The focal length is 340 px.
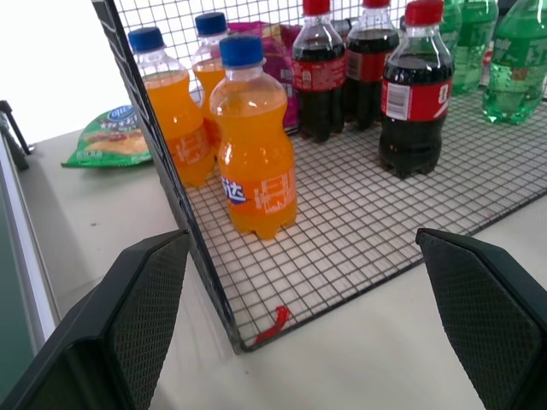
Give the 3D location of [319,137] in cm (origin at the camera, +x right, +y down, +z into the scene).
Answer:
(5.7, -8.7, 40.7)

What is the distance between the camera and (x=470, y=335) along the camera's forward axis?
7.7 cm

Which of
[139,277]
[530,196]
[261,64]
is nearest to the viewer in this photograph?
[139,277]

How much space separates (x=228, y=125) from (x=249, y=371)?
0.163m

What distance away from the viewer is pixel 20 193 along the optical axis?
11.17 inches

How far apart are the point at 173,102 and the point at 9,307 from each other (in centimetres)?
21.2

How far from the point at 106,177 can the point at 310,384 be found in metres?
0.360

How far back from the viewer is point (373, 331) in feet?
0.699

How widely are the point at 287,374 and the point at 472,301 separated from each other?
14.9 centimetres

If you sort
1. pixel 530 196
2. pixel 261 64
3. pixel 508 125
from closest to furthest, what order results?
1. pixel 261 64
2. pixel 530 196
3. pixel 508 125

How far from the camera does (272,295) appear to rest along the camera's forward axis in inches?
9.77

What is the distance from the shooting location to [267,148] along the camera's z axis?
24.7 cm

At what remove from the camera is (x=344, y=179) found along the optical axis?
0.353m

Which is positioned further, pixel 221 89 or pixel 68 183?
pixel 68 183

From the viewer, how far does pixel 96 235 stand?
0.334m

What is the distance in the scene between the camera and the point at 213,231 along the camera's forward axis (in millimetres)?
315

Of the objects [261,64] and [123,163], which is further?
[123,163]

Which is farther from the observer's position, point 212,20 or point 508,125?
point 508,125

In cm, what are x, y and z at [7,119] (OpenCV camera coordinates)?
(-40.7, -13.8, 50.7)

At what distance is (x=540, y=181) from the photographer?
0.312m

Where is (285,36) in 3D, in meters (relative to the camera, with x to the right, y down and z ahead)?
(0.020, -0.251, 0.484)

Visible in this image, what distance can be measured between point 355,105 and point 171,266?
0.381m

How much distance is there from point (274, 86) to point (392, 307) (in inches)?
6.88
